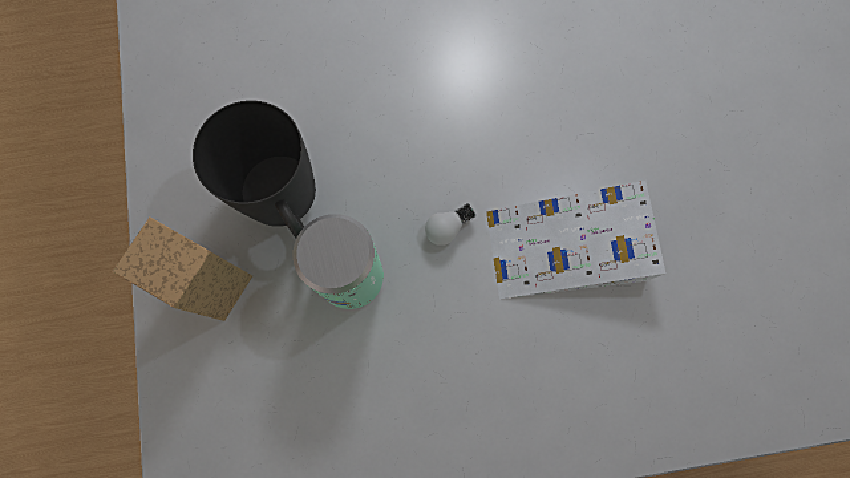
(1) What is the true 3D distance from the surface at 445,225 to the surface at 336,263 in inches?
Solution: 5
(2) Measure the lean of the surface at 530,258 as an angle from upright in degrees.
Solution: 72
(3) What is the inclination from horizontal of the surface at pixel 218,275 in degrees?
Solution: 90
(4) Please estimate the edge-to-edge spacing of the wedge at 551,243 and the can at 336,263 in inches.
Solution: 4
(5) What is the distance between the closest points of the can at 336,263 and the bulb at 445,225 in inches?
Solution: 2
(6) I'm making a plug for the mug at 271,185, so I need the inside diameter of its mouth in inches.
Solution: 4
